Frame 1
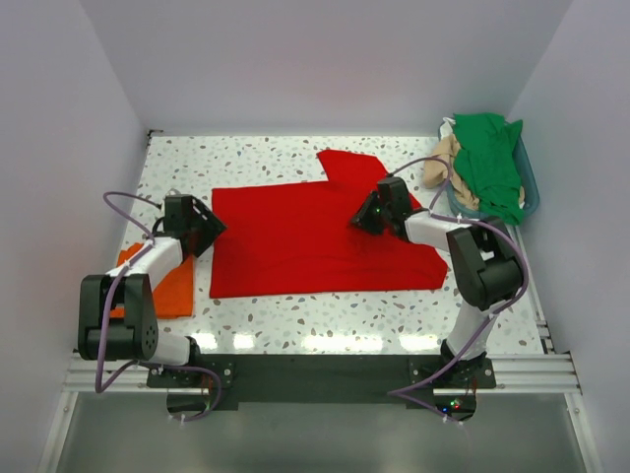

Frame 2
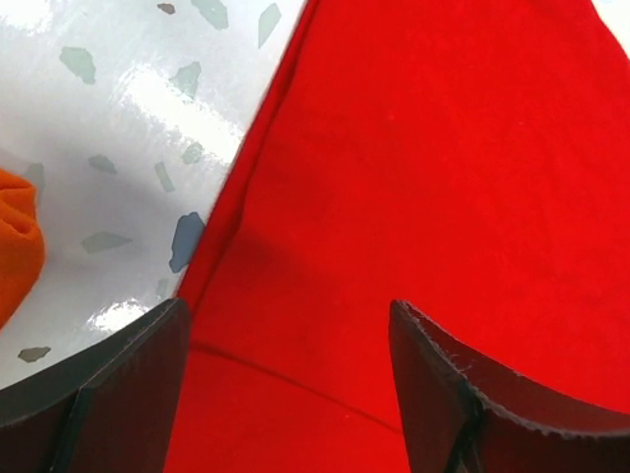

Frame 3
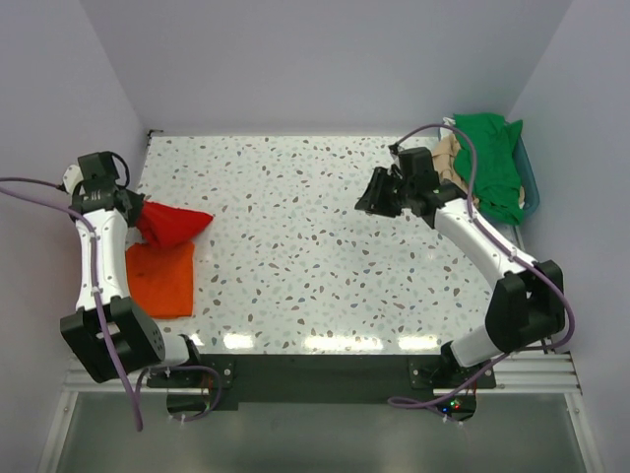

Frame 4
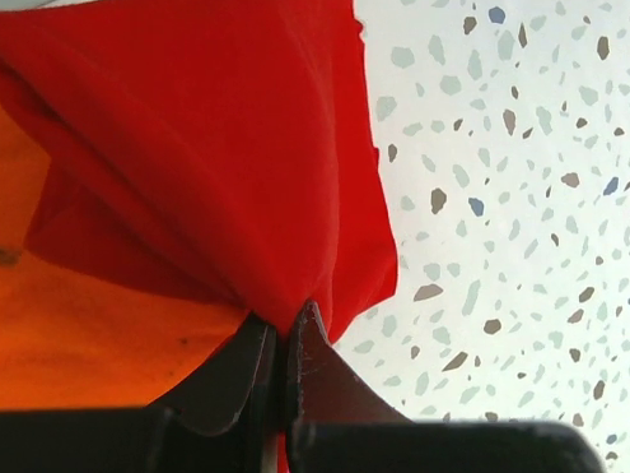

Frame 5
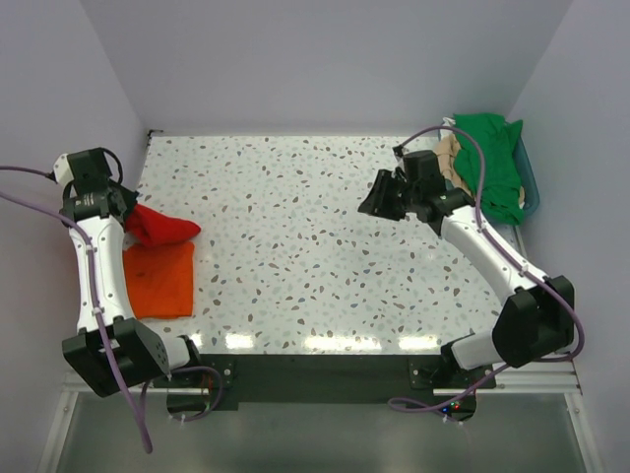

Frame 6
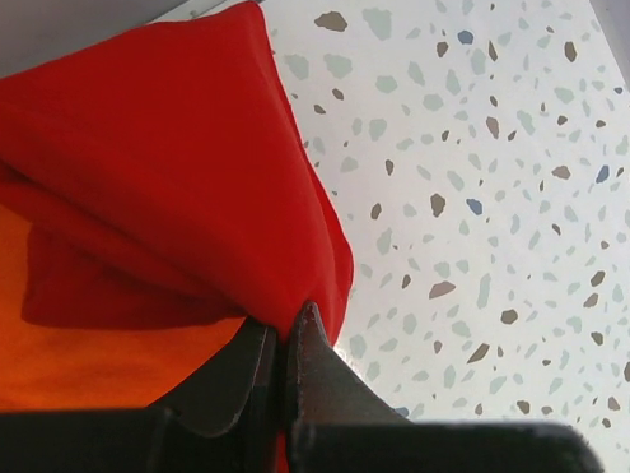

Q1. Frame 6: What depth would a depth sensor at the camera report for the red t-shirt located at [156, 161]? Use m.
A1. 0.162

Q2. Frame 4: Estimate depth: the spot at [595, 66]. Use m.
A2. 0.416

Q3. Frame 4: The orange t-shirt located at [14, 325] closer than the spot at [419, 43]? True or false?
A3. True.

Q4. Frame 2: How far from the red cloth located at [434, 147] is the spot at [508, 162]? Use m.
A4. 0.048

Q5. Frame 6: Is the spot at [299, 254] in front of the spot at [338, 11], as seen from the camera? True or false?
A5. True.

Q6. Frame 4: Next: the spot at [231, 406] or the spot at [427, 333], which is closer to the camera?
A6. spot at [231, 406]

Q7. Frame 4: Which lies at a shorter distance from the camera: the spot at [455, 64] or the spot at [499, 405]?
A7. spot at [455, 64]

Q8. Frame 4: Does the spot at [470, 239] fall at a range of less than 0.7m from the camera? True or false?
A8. True.

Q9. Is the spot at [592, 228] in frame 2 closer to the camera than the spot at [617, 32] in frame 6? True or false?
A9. True.

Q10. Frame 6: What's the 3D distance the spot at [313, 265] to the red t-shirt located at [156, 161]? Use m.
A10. 0.063

